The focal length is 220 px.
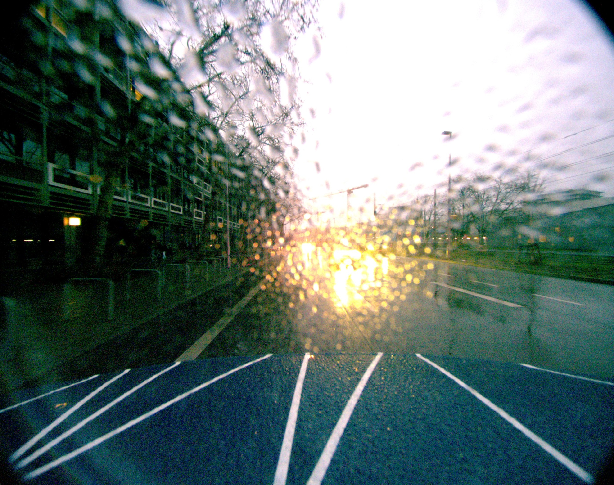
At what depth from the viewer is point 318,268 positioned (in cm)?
1364

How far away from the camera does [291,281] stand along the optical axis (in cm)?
925

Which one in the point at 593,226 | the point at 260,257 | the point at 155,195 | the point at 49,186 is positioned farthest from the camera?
the point at 593,226

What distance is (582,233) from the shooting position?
3235 centimetres

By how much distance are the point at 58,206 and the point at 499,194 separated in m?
81.9

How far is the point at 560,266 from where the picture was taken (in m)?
10.8

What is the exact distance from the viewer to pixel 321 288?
769cm

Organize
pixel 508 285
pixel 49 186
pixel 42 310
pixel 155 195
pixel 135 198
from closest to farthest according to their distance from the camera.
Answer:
pixel 42 310
pixel 508 285
pixel 49 186
pixel 135 198
pixel 155 195

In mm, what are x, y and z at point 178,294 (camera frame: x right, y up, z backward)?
(-4432, -1680, -7379)

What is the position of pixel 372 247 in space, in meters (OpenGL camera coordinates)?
(6.77, -0.31, -22.54)

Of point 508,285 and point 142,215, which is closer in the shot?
point 508,285

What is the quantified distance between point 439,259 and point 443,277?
746cm

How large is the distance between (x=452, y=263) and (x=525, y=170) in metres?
5.77

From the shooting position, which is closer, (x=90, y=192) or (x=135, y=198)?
(x=90, y=192)

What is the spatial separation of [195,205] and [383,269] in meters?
26.6

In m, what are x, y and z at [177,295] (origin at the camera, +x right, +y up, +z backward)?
(-4.32, -1.69, -7.14)

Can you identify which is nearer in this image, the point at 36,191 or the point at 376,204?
the point at 36,191

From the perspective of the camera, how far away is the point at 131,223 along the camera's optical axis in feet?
65.2

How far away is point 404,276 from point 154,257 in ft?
66.0

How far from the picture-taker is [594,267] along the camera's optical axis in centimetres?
992

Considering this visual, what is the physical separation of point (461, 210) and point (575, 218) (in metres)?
19.8

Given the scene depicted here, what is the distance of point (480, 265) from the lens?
1152 centimetres

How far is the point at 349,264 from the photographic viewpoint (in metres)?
14.1
